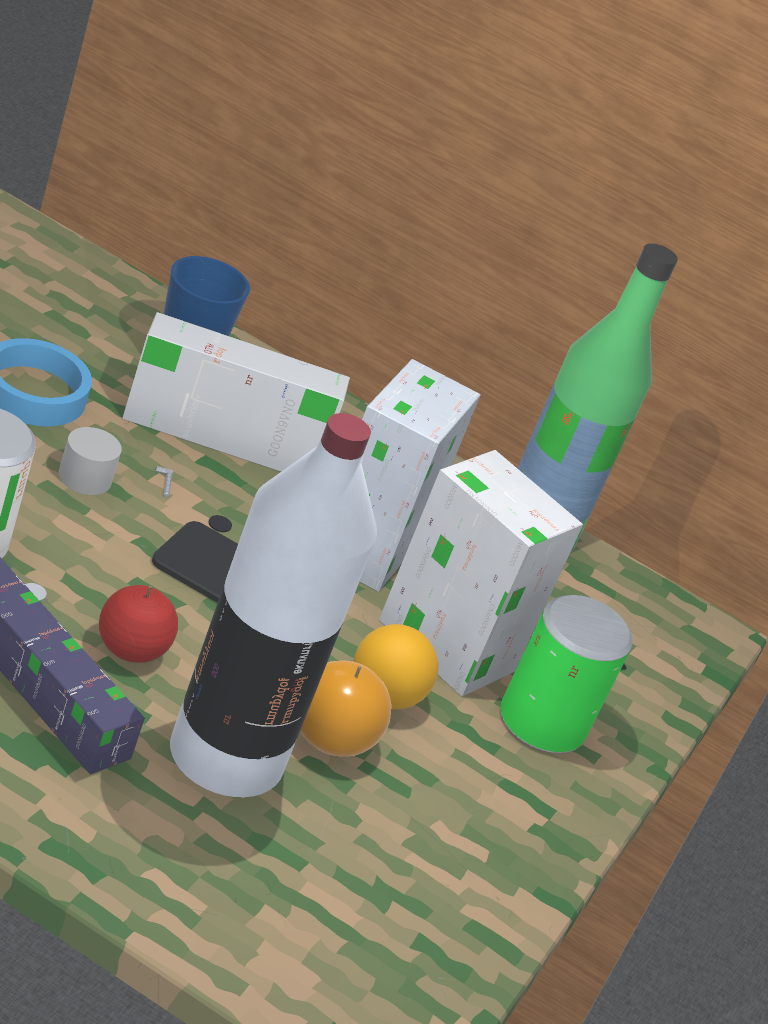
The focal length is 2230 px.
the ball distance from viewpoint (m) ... 1.7
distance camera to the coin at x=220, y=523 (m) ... 1.9
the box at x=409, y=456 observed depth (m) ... 1.8
